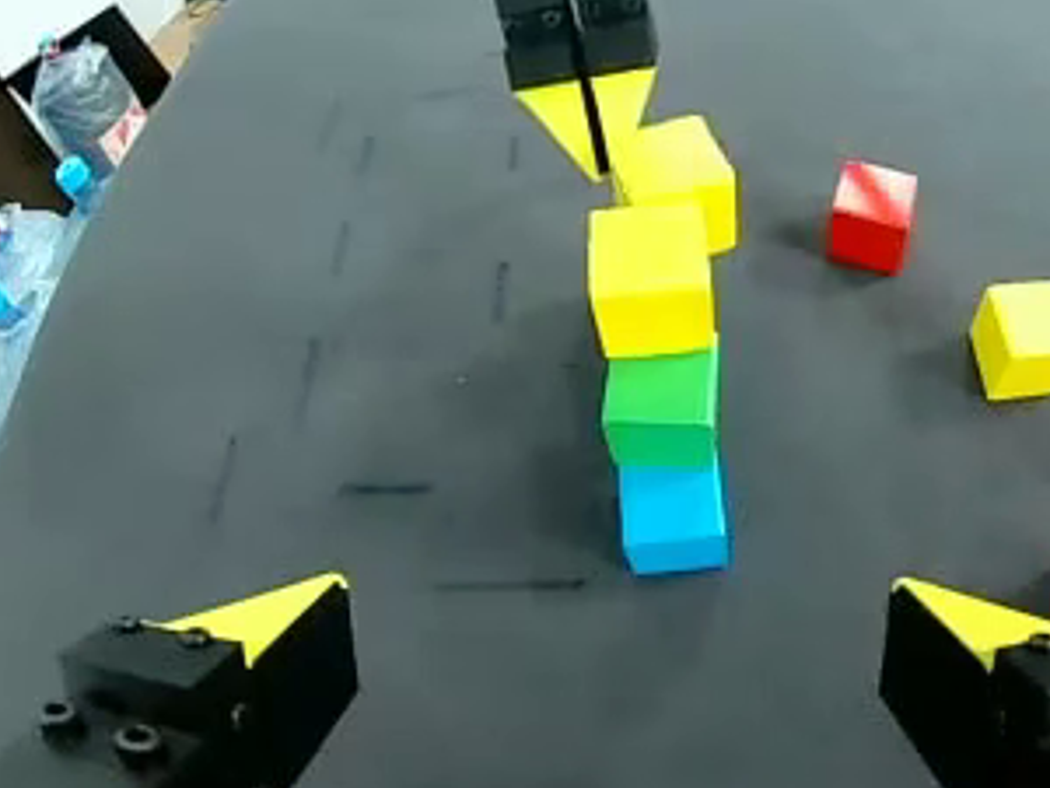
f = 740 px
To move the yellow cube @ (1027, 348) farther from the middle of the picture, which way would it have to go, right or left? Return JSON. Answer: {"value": "right"}
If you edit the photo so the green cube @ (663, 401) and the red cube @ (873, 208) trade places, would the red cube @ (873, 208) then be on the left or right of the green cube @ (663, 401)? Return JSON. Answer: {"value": "left"}
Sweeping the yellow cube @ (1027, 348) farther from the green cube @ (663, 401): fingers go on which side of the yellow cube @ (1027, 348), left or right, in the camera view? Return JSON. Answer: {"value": "left"}
